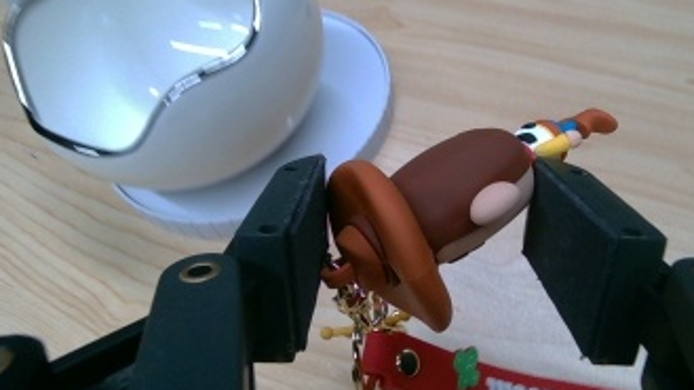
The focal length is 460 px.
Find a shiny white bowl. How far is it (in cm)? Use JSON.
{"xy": [163, 45], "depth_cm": 24.4}
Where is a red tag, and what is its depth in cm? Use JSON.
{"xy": [433, 374], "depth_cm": 15.7}
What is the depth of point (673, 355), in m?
0.07
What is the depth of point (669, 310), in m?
0.07
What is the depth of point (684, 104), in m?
0.24
